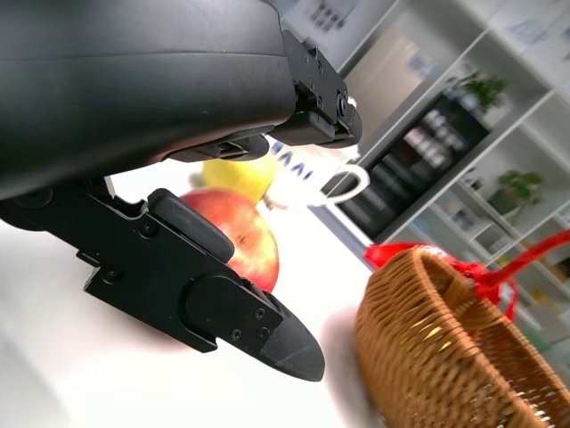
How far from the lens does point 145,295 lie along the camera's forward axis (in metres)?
0.10

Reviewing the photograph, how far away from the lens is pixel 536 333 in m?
2.60

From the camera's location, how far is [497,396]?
0.20 metres

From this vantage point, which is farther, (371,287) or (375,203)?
(375,203)

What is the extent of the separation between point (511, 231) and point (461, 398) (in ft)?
12.06

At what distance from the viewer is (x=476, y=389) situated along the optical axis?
20.4cm

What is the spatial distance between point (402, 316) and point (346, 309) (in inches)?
5.01

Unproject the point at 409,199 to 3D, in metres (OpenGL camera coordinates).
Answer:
(1.172, 0.146, -3.465)

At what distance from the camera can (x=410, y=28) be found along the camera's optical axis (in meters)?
3.05

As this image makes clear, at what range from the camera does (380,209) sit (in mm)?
3548

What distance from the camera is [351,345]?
0.33 meters

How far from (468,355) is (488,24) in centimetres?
334.5

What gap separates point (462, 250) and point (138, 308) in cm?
380.5

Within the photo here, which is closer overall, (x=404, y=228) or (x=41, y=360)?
(x=41, y=360)

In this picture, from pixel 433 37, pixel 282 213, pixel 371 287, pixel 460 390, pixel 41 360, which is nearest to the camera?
pixel 41 360

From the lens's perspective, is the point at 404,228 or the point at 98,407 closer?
the point at 98,407

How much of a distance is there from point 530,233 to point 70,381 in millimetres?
3854

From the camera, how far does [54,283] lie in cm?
16.7

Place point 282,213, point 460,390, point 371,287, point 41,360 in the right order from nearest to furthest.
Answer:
point 41,360
point 460,390
point 371,287
point 282,213

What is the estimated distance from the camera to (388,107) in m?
3.24

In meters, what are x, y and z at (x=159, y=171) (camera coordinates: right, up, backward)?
(-0.121, 0.040, -0.327)

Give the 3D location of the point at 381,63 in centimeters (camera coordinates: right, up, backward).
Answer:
(82.9, 135.8, -317.3)

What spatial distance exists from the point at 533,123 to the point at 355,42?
5.580 feet
